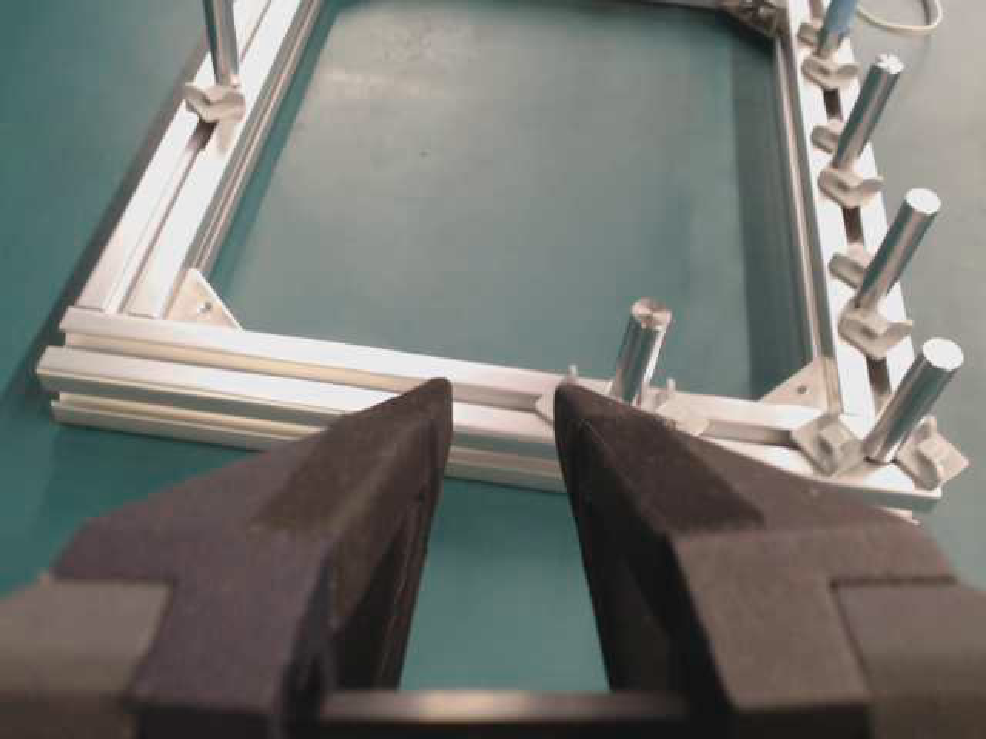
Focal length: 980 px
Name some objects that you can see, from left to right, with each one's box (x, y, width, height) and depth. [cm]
1. aluminum profile frame: [37, 0, 904, 510]; 33.3 cm
2. silver metal clamp: [183, 0, 63, 148]; 41.6 cm
3. silver metal rod: [203, 0, 36, 86]; 41.5 cm
4. silver metal clamp: [536, 297, 173, 139]; 29.5 cm
5. silver metal rod: [609, 297, 63, 108]; 29.5 cm
6. silver metal clamp: [792, 339, 177, 151]; 31.8 cm
7. silver metal clamp: [798, 0, 60, 91]; 46.5 cm
8. silver metal clamp: [818, 54, 86, 154]; 41.4 cm
9. silver metal clamp: [830, 188, 111, 172]; 36.2 cm
10. silver metal rod: [832, 54, 72, 115]; 38.7 cm
11. silver metal rod: [855, 188, 86, 121]; 33.3 cm
12. silver metal rod: [863, 339, 101, 124]; 28.9 cm

